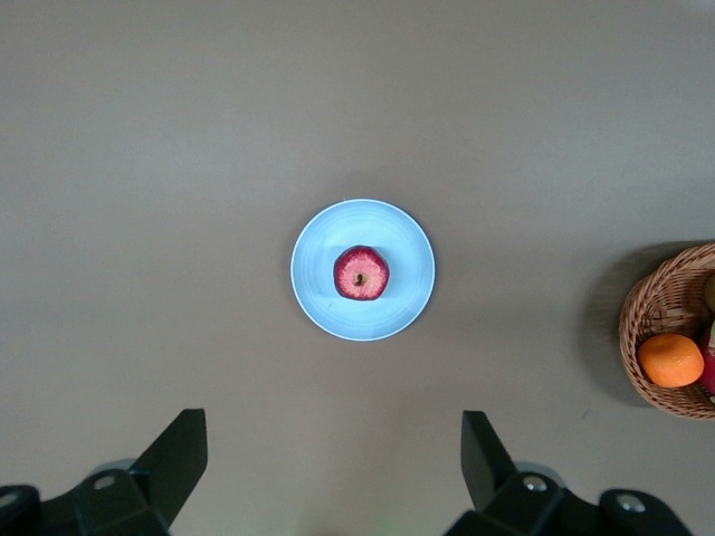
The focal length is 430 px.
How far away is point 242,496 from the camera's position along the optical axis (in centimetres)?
69.3

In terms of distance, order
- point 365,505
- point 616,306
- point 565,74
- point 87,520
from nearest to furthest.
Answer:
point 87,520 < point 565,74 < point 616,306 < point 365,505

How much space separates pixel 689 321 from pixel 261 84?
68.7 cm

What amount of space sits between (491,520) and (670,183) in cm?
67.5

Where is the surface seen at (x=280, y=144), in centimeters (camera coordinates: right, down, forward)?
(-11.1, -17.8, 60.0)

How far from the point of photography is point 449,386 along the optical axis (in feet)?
2.145

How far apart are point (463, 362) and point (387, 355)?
0.374 ft

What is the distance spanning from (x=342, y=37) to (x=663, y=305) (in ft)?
1.902

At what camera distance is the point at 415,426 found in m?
0.666

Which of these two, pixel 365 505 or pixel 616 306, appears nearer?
pixel 616 306

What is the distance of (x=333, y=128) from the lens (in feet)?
1.952

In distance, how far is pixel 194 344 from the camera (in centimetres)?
65.1

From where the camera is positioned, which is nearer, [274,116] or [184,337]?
[274,116]

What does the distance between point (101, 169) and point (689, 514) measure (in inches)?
40.78

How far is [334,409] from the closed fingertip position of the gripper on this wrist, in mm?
522

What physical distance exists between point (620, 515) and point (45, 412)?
0.820 meters

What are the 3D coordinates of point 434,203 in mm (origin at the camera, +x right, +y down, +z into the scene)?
(102, -97, 609)

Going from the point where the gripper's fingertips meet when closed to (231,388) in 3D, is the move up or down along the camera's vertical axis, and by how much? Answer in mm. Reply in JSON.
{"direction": "down", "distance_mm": 114}

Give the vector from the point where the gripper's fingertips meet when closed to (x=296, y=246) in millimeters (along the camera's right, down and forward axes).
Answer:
(-79, -99, 434)

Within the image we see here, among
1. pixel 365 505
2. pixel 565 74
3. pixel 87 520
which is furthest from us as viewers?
pixel 365 505

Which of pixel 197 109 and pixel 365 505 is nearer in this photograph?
pixel 197 109

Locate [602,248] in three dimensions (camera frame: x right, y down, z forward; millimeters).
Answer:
(345, -35, 614)

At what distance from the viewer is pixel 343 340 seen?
645mm

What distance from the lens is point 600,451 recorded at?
0.666m

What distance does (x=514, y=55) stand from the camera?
1.884 feet

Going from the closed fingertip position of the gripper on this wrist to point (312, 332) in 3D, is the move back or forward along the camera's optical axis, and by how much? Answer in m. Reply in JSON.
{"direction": "forward", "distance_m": 0.480}

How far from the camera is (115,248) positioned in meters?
0.629
